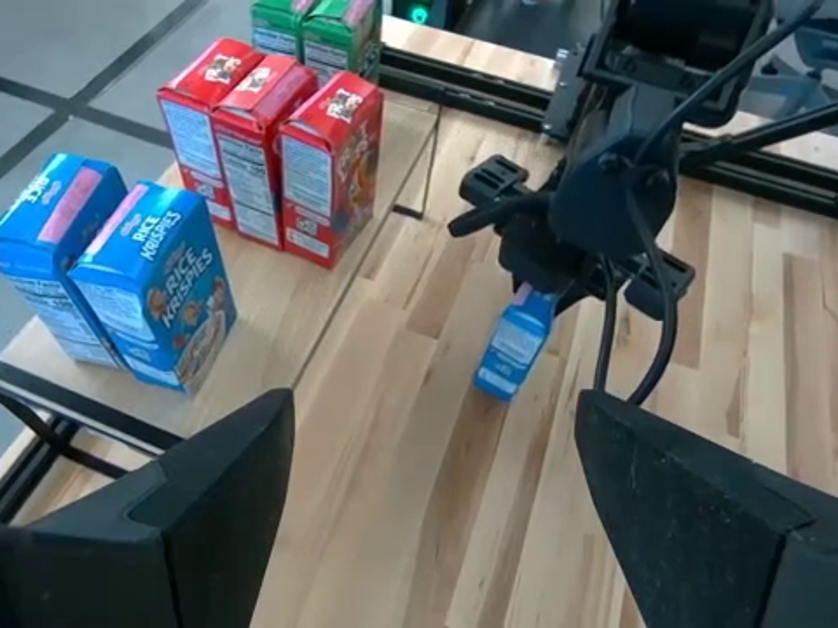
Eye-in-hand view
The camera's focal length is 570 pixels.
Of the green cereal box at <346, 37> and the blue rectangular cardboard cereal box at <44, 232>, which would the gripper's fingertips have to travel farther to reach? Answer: the green cereal box
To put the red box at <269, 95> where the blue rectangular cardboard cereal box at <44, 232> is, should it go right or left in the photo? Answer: left
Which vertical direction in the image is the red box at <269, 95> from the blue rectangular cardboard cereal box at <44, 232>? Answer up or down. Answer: up
